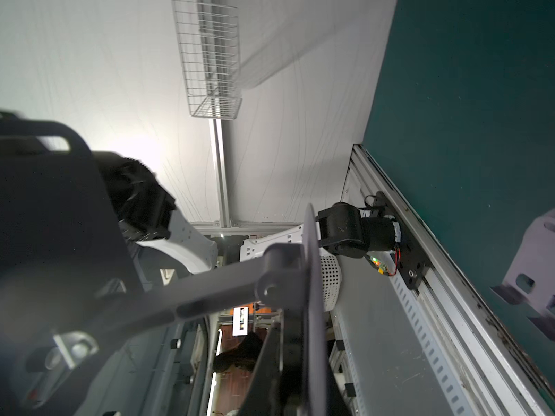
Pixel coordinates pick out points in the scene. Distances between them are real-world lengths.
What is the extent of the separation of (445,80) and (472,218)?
0.638 feet

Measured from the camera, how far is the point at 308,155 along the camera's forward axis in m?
0.673

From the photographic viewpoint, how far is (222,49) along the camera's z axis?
19.63 inches

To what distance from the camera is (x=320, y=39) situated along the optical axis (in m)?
0.505

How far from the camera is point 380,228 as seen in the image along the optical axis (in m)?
0.417

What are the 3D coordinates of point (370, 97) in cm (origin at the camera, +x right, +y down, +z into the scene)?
(23.9, -26.2, 58.0)

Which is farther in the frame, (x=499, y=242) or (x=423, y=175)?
(x=423, y=175)

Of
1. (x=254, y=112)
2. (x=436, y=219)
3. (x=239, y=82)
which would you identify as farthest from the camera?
(x=254, y=112)

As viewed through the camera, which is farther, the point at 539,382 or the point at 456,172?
the point at 456,172

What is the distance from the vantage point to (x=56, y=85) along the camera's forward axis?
0.548 metres

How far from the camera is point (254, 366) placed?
2258 millimetres

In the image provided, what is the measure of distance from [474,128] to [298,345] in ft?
1.135

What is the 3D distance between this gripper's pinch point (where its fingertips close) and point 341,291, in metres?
0.717

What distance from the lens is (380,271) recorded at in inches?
18.68

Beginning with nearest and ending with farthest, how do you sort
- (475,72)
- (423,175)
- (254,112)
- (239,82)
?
(475,72) → (423,175) → (239,82) → (254,112)

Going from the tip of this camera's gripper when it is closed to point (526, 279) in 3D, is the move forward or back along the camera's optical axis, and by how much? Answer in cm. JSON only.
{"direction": "forward", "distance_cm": 11.2}

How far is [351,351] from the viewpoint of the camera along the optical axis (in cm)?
66.3

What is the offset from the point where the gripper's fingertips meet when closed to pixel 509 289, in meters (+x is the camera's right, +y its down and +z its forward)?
(0.218, 0.026, 0.124)

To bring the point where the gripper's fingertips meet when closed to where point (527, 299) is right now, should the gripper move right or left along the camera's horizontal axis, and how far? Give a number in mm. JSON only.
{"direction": "right", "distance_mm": 220}

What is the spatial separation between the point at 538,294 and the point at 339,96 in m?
0.510

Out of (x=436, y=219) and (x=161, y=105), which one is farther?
(x=161, y=105)

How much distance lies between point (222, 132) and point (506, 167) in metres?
0.558

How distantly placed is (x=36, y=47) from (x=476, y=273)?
0.870m

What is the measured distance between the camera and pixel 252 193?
2.441 feet

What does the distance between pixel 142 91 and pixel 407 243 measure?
2.112ft

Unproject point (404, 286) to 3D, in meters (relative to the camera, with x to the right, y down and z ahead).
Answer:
(0.233, 0.133, 0.417)

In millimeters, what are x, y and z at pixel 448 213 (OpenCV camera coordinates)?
(244, 7, 321)
